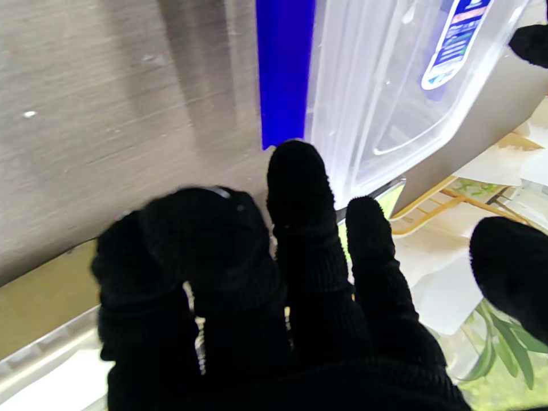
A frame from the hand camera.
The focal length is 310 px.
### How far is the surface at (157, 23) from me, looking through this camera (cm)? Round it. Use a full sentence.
The surface at (157, 23) has a depth from the camera of 14 centimetres.

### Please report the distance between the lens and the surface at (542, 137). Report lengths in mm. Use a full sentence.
The distance from the camera to the surface at (542, 137) is 733 millimetres.

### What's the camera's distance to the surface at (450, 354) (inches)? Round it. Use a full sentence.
Along the camera's viewing axis, the surface at (450, 354) is 16 inches out.

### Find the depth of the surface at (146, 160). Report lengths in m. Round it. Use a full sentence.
From the viewpoint of this photo, the surface at (146, 160) is 0.19 metres away.

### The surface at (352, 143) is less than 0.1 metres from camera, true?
no

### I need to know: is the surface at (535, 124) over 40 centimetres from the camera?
yes

